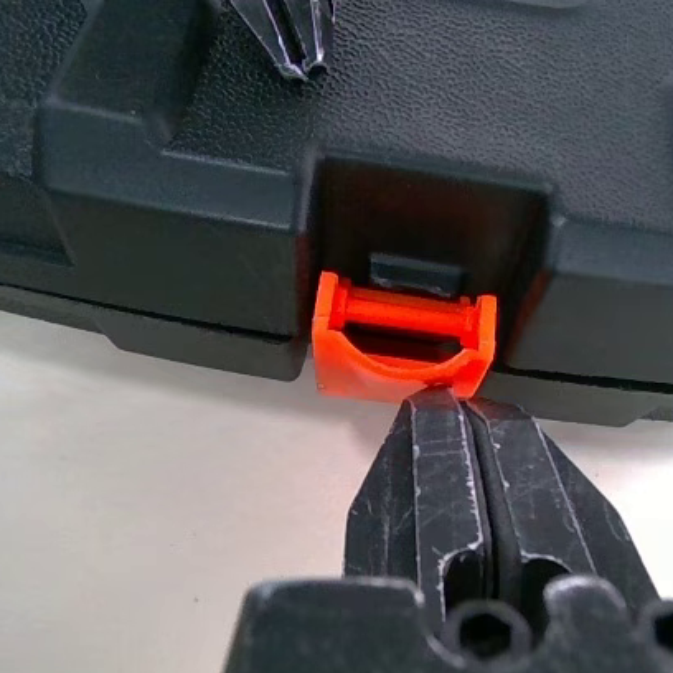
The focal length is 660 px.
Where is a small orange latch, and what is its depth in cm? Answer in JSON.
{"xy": [352, 371], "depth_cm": 9.7}
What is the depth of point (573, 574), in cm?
6.1
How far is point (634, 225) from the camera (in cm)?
8.5
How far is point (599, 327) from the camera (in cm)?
9.4
